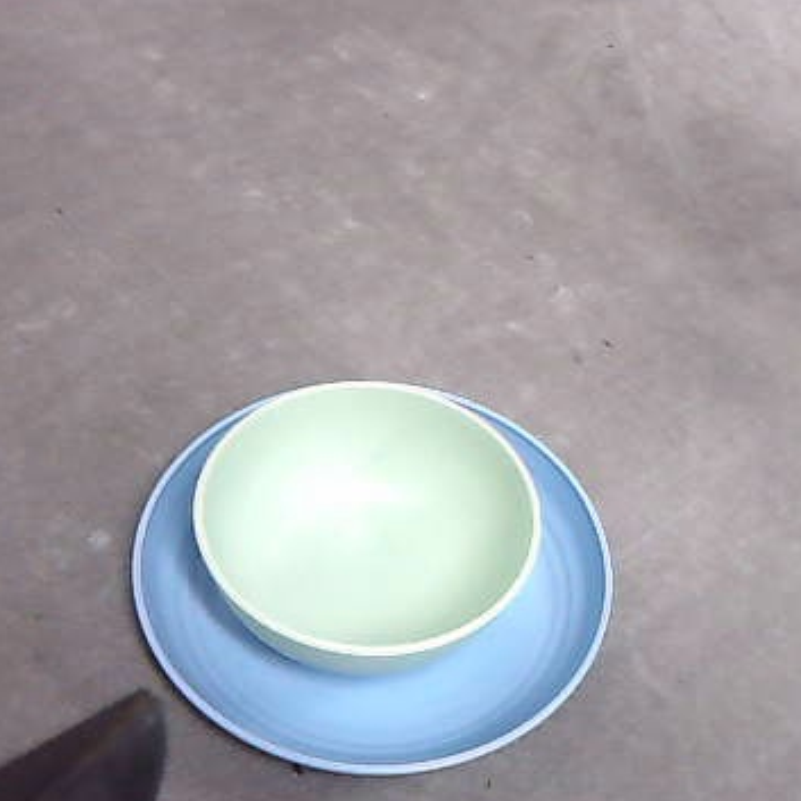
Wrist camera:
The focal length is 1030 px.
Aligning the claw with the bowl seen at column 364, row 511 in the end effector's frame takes 3in left and 5in down.
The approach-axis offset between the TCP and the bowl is 13in.
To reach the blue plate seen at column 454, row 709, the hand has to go left.
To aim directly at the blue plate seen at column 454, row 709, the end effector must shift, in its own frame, down.
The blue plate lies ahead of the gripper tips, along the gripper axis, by 10in.
